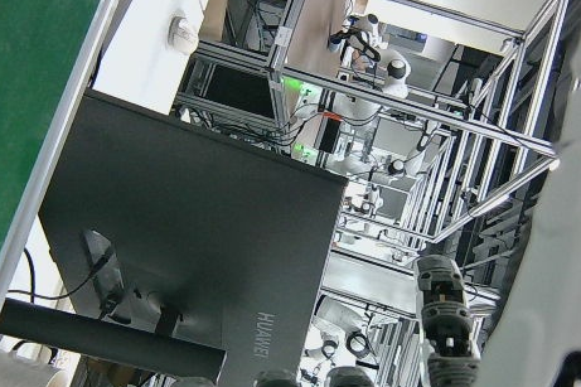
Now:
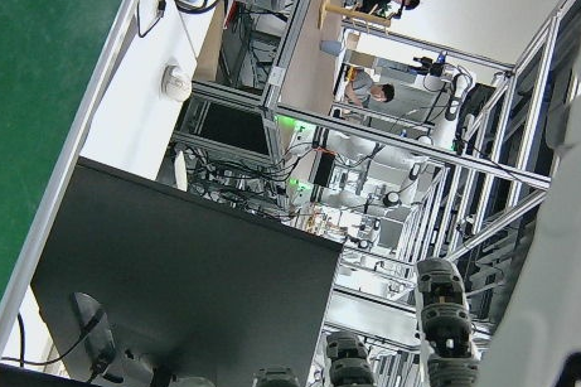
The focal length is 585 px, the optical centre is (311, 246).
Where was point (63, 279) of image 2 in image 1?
[73, 216]
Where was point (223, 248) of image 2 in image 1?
[231, 182]
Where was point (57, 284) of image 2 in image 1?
[66, 222]
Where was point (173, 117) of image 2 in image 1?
[179, 71]
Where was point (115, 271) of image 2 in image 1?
[124, 207]
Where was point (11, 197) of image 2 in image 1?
[33, 91]
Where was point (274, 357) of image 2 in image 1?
[278, 295]
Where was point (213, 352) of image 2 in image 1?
[219, 290]
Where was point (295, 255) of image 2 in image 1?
[301, 188]
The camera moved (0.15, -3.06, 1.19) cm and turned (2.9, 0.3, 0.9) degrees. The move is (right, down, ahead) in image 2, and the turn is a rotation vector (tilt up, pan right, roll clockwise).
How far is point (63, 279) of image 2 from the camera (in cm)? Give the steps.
Match in image 1: (73, 216)
Lens distortion: small
With the camera's turn undone = (73, 216) rotated by (-2.9, -0.3, -0.9) degrees = (69, 249)
Disparity in y = 249 - 279 = -30 px
Pixels from centre = 249 - 246 = 3 px
Depth = (focal length * move down - pixels from centre * move ahead) / disparity = (585 * (-3.06) - 3 * 1.19) / (-30) = (-1790.1 - 3.57) / (-30) = -1793.67 / (-30) = 59.8 cm
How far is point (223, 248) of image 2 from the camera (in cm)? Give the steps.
Match in image 1: (231, 182)
Lens distortion: small
With the camera's turn undone = (231, 182) rotated by (-2.9, -0.3, -0.9) degrees = (227, 213)
Disparity in y = 213 - 248 = -35 px
Pixels from centre = 213 - 246 = -33 px
Depth = (focal length * move down - pixels from centre * move ahead) / disparity = (585 * (-3.06) - (-33) * 1.19) / (-35) = (-1790.1 - (-39.27)) / (-35) = -1750.83 / (-35) = 50.0 cm
